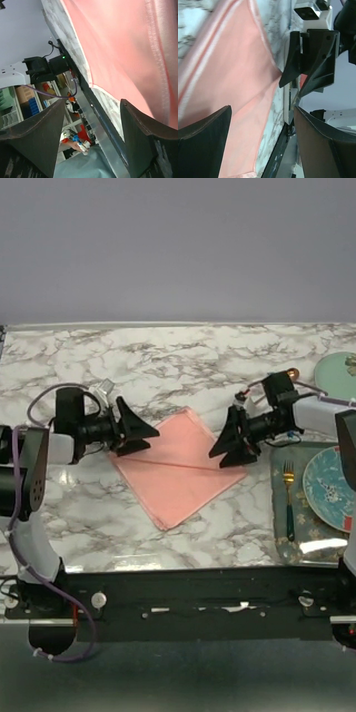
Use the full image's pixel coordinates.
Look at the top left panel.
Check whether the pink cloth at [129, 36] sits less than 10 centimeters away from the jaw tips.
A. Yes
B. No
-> A.
